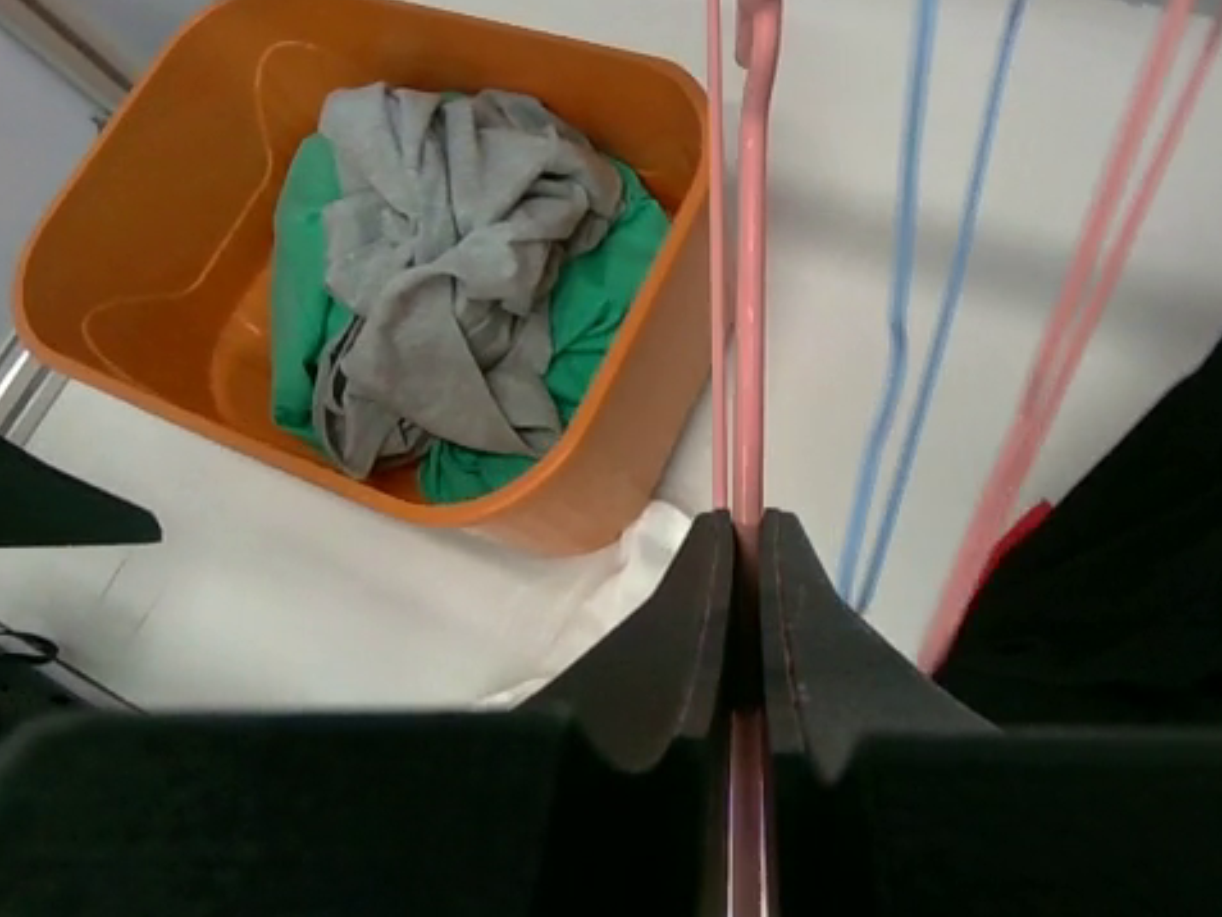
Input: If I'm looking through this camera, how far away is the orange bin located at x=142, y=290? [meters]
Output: 0.638 m
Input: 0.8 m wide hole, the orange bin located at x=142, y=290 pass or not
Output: yes
